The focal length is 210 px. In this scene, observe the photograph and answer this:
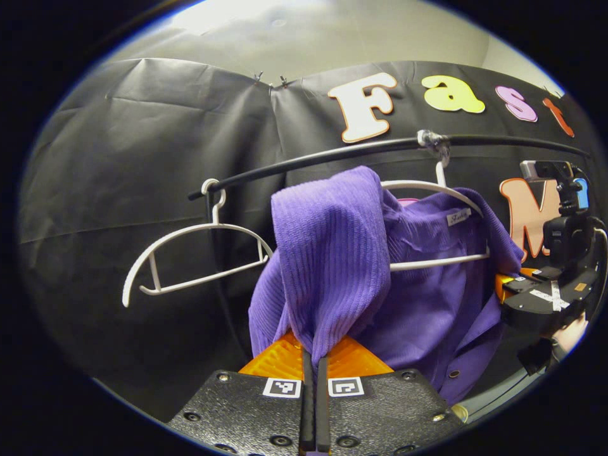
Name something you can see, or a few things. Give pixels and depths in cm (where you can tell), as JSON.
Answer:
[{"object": "purple ribbed garment", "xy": [332, 254]}, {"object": "white hanger", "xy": [436, 187]}, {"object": "black rail", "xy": [354, 152], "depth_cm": 24.3}]

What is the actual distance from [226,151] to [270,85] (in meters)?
0.586

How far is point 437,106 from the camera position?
43.9 cm

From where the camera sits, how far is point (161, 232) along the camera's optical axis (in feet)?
1.210

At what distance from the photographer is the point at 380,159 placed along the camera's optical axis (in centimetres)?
56.2

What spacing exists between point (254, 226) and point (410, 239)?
453 mm

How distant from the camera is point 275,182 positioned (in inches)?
26.24

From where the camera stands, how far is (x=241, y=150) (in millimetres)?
582

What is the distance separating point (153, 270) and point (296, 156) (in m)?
0.633

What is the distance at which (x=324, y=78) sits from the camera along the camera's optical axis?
64.9 cm

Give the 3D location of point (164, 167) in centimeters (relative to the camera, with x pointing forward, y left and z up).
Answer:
(38.5, 33.9, 16.6)

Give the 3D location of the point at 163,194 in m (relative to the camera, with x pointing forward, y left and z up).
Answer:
(0.381, 0.326, 0.089)

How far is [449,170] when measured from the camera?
445 mm

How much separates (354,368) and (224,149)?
2.067 ft

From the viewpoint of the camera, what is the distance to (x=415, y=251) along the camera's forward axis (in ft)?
0.687

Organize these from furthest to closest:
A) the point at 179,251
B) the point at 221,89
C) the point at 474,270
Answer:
the point at 221,89 → the point at 179,251 → the point at 474,270

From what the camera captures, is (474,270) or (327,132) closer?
(474,270)

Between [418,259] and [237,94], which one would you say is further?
[237,94]
